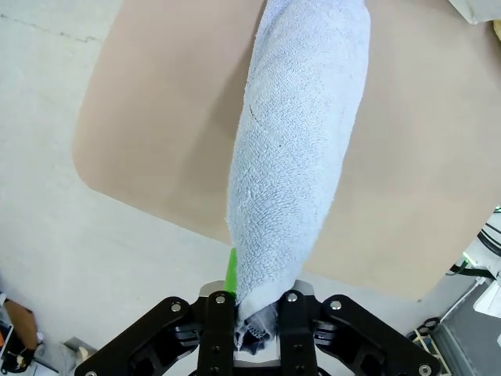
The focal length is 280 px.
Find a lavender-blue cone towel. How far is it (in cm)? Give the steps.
Location: (310, 55)
Edge pixels: (233, 153), (340, 174)
Apparent size = √((340 − 233)² + (174 − 153)²) = 109 px
True size ≈ 5.9 cm
Distance from the camera = focal length × true size / apparent size = 280 × 5.9 / 109 = 15.2 cm
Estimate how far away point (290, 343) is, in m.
0.09
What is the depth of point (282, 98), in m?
0.15
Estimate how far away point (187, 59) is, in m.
0.22
